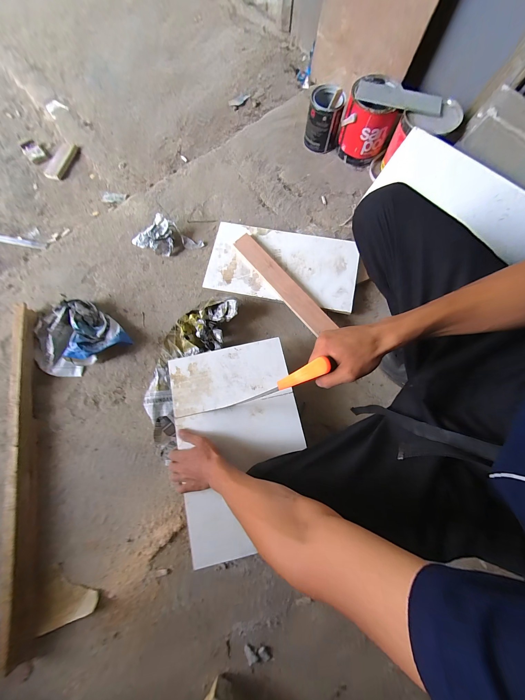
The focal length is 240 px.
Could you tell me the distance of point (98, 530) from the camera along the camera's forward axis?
0.557 m

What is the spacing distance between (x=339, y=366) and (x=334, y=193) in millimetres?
748

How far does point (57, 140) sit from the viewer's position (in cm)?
88.2

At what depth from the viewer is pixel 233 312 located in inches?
24.26

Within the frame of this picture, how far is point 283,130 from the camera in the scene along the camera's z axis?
865 millimetres

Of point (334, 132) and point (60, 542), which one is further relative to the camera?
point (334, 132)

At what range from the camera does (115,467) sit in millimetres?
584

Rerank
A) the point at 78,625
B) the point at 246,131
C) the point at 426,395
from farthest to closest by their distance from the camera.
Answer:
the point at 246,131 > the point at 78,625 > the point at 426,395

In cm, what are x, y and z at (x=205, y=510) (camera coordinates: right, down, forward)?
(-11.8, 33.3, 48.9)

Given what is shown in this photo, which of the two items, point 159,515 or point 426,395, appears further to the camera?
point 159,515

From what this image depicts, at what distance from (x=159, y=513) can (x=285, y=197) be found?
3.219 feet

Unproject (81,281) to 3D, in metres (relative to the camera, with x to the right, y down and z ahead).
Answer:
(-0.532, -0.202, 0.692)

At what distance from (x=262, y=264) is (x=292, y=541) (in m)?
0.624

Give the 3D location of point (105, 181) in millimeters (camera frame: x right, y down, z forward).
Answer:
(-559, -599, 837)

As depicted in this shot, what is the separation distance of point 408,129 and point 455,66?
0.470m

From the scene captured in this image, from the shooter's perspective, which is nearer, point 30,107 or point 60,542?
point 60,542

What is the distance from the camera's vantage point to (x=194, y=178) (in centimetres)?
78.5

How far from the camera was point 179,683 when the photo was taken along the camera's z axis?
19.34 inches

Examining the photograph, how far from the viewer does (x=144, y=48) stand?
3.111 ft

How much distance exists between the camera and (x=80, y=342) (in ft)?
1.909

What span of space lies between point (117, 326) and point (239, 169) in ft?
2.148

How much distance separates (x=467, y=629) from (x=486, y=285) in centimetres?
31.8

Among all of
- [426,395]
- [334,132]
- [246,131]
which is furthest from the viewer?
[246,131]
